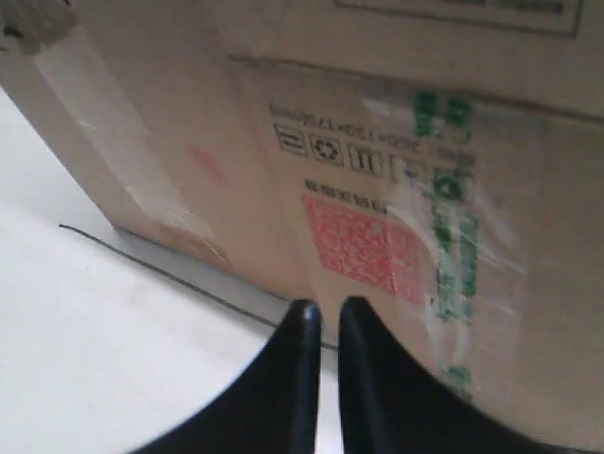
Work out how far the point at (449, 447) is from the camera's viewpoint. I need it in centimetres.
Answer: 6.0 cm
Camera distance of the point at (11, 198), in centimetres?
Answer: 43.1 cm
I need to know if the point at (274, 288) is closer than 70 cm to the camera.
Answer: yes
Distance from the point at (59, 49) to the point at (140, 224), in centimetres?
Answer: 14.1 cm
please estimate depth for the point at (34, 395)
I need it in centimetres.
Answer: 30.1 cm
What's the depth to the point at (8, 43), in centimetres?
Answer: 24.5 cm
